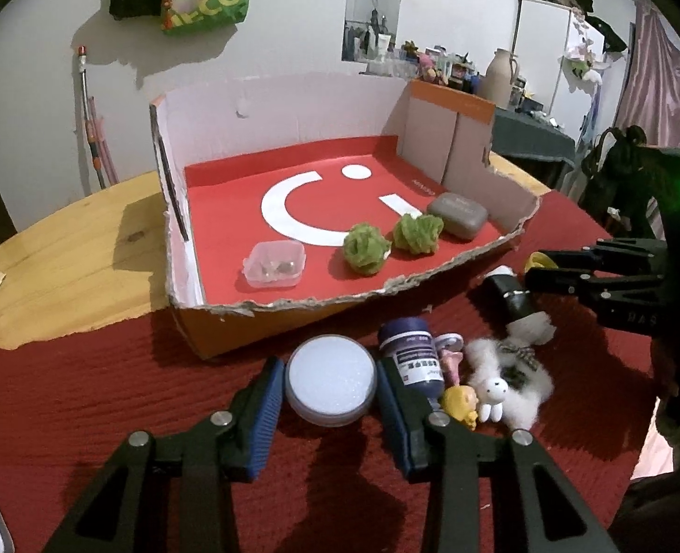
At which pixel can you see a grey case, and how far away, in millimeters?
[458, 215], 220 millimeters

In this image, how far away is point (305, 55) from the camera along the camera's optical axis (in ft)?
3.642

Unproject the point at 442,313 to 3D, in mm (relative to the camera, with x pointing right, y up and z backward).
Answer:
(67, -23, -179)

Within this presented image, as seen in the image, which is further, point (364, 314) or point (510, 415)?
point (364, 314)

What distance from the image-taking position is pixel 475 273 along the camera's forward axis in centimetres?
21.0

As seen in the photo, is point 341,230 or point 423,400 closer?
point 423,400

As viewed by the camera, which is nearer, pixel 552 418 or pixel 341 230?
pixel 552 418

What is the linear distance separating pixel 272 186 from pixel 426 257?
0.555ft

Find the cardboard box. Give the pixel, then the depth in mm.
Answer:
(216, 333), 123 mm

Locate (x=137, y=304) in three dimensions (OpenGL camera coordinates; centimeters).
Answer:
(-14.5, -1.8, -16.9)

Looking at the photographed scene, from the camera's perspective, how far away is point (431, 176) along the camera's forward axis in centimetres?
32.3

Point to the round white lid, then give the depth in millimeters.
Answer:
[330, 387], 113 millimeters

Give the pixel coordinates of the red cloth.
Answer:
[71, 388]

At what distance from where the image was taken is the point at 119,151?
3.253ft

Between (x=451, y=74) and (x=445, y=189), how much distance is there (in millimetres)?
1393

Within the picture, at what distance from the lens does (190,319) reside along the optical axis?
11.2cm

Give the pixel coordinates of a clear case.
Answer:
(274, 264)

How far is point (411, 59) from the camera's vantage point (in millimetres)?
1191

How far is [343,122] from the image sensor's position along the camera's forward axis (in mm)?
308

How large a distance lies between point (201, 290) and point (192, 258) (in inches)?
1.59

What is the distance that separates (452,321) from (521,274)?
0.098 m

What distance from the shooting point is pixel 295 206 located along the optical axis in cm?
25.5
